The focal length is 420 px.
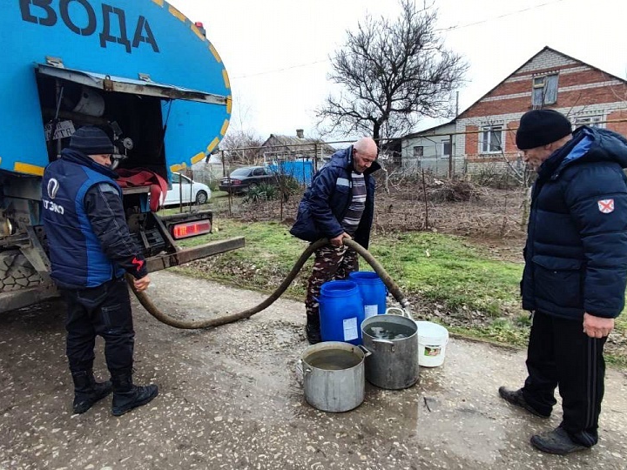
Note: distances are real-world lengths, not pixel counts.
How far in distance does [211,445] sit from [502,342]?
2.42 metres

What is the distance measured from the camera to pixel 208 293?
4.85m

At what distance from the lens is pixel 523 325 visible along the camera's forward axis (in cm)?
374

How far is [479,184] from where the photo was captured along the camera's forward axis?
42.7 feet

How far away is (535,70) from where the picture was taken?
24562 millimetres

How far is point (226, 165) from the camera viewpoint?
20.5 meters

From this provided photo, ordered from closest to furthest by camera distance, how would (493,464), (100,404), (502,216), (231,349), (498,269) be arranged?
(493,464), (100,404), (231,349), (498,269), (502,216)

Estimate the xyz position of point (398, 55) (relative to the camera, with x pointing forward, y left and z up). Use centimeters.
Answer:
(2558, -512, 1091)

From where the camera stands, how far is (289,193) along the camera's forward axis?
1238cm

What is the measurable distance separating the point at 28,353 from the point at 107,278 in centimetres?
168

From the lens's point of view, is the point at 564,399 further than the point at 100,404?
No

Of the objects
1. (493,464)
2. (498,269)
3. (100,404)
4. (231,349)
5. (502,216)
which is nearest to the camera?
(493,464)

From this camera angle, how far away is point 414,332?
9.24 feet

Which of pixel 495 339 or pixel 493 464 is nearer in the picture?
pixel 493 464

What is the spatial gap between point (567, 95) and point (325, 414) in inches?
1063

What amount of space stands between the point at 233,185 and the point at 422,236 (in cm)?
1000

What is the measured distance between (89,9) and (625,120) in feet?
22.4

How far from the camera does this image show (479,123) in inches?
1026

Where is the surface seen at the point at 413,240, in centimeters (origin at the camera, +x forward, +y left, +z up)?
(705, -165, -10)

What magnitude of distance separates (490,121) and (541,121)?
1014 inches

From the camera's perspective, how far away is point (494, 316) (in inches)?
155

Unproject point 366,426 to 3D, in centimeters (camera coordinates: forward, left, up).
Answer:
(245, -30, -111)

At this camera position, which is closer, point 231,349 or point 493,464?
point 493,464
